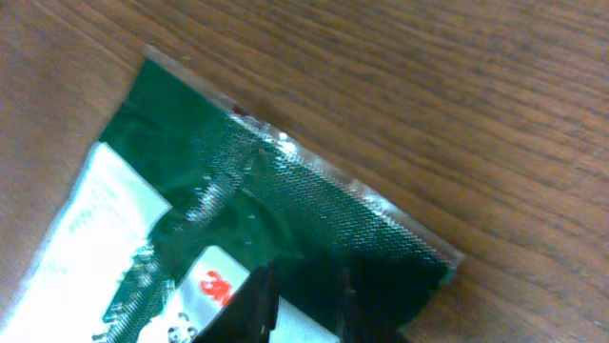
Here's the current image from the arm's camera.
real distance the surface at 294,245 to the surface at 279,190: 2 centimetres
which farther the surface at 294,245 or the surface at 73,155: the surface at 73,155
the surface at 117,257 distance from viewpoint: 12 centimetres
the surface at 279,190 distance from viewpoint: 10 centimetres
